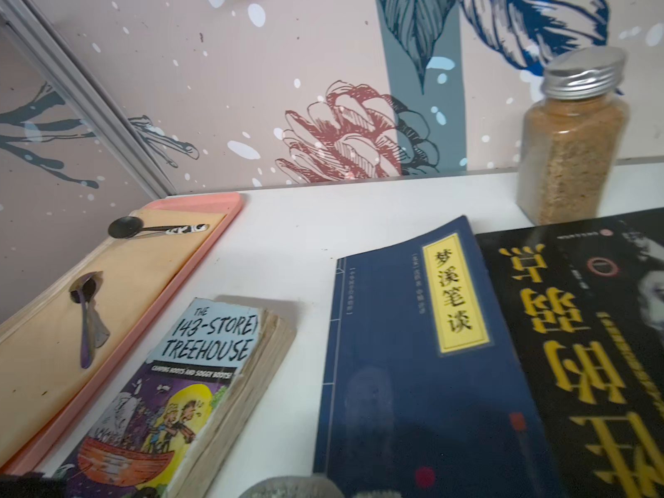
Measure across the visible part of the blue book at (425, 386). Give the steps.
True span ≈ 13.5 cm
Opposite edges: (319, 423), (515, 355)
Span in pixels = √((515 − 319)² + (423 − 355)²) = 207 px
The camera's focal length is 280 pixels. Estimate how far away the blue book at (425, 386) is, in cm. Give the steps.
Distance = focal length × true span ÷ span in pixels = 280 × 13.5 ÷ 207 = 18.3 cm
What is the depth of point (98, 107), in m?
0.52
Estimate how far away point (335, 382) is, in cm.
20.8
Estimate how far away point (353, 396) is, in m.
0.20
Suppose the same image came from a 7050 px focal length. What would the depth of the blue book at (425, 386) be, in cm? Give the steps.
Distance = focal length × true span ÷ span in pixels = 7050 × 13.5 ÷ 207 = 459.8 cm
